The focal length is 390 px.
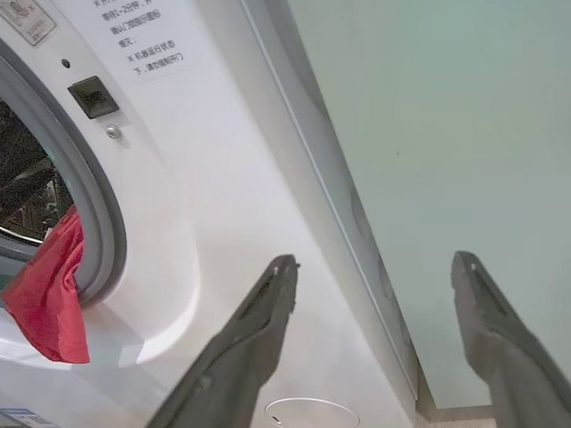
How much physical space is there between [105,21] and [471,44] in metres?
0.181

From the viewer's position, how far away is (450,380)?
0.363 meters

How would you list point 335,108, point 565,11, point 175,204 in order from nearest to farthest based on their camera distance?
point 565,11 → point 335,108 → point 175,204

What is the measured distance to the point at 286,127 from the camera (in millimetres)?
241

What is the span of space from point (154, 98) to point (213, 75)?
3.9 cm

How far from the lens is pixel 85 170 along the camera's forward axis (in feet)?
0.995

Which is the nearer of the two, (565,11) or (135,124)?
(565,11)

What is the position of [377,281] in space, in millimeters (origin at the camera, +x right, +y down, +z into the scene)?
(81, 61, 333)

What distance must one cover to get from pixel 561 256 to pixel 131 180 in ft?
1.024

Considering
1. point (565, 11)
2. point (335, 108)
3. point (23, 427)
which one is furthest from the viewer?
point (23, 427)

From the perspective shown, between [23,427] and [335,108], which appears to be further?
[23,427]

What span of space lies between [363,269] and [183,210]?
144 mm

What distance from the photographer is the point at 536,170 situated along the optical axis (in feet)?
0.668

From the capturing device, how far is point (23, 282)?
15.48 inches

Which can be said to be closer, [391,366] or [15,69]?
[15,69]

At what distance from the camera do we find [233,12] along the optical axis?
0.204 meters

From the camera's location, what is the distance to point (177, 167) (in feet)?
0.838

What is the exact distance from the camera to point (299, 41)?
19.5cm

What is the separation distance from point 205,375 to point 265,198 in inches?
7.34

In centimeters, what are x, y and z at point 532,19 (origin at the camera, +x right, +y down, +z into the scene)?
(11.5, -9.3, 15.7)

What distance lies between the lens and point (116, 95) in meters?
0.253

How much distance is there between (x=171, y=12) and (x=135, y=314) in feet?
1.029

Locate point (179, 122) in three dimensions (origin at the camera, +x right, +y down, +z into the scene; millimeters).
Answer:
(-58, -52, 233)
